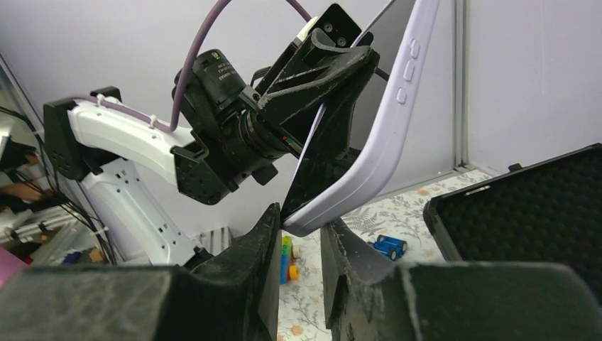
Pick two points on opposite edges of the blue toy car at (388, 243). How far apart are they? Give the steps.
Physical span ≈ 6.2 cm
Edge pixels: (378, 236), (403, 254)
Span in the image = sqrt((403 - 378)^2 + (254 - 236)^2) = 31 px
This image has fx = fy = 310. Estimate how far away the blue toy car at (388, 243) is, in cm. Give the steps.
Depth = focal length * physical span / span in the image = 310 * 6.2 / 31 = 62.0 cm
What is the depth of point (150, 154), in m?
0.361
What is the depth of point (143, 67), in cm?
66.6
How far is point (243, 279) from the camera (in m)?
0.066
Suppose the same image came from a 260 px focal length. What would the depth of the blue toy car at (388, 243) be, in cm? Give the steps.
Depth = focal length * physical span / span in the image = 260 * 6.2 / 31 = 52.0 cm
